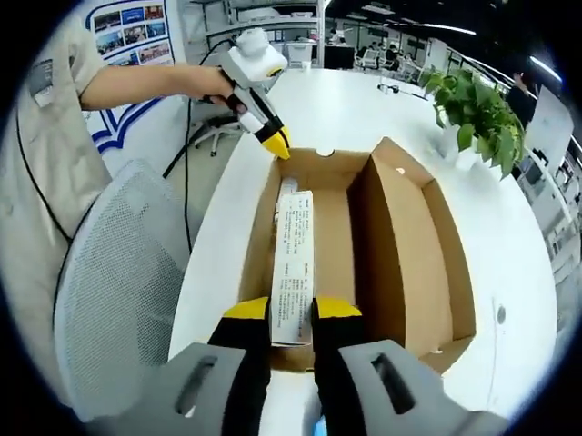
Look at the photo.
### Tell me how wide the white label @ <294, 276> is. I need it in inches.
about 1 in

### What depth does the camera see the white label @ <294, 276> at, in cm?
about 12 cm

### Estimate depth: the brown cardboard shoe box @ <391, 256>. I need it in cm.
about 19 cm

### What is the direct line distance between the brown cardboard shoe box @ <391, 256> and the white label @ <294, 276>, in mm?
about 127 mm

